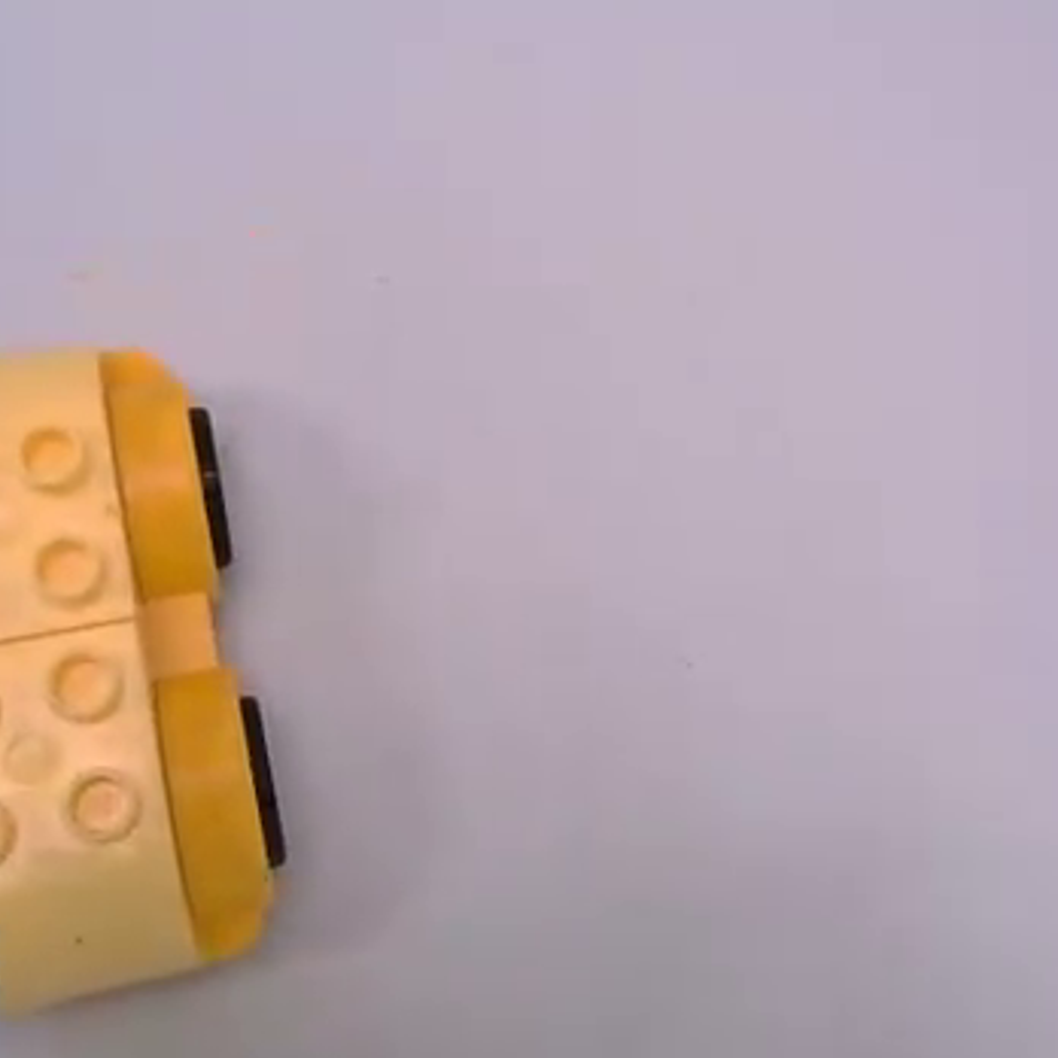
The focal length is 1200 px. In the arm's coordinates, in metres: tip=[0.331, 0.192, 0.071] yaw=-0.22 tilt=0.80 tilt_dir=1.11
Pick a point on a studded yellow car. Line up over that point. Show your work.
Studded yellow car: pixel (4, 524)
Spot straight below the gripper: (400, 907)
Gap right in the picture ≈ -0.059 m
Gap up in the picture ≈ 0.050 m
Picture right, in the arm's axes = (cos(yaw), sin(yaw)) = (cos(-0.22), sin(-0.22)) = (0.976, -0.218)
Picture up, in the arm's axes = (-sin(yaw), cos(yaw)) = (0.218, 0.976)
Move = gap right × picture right + gap up × picture up = -0.059 × (0.976, -0.218) + 0.050 × (0.218, 0.976) = (-0.047, 0.062) m
New position = tip + move = (0.331, 0.192) + (-0.047, 0.062) = (0.284, 0.254) m
Distance to move = √((-0.047)² + 0.062²) = 0.078 m
Lined up before moving (within 0.02 m)? 0.078 ≥ 0.02, so no
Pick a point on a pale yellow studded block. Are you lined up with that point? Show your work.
Pale yellow studded block: pixel (31, 761)
Spot straight below the gripper: (400, 907)
Gap right in the picture ≈ -0.052 m
Gap up in the picture ≈ 0.019 m
Picture right, in the arm's axes = (cos(yaw), sin(yaw)) = (cos(-0.22), sin(-0.22)) = (0.976, -0.218)
Picture up, in the arm's axes = (-sin(yaw), cos(yaw)) = (0.218, 0.976)
Move = gap right × picture right + gap up × picture up = -0.052 × (0.976, -0.218) + 0.019 × (0.218, 0.976) = (-0.047, 0.030) m
New position = tip + move = (0.331, 0.192) + (-0.047, 0.030) = (0.284, 0.222) m
Distance to move = √((-0.047)² + 0.030²) = 0.056 m
Lined up (within 0.02 m)? 0.056 ≥ 0.02, so no
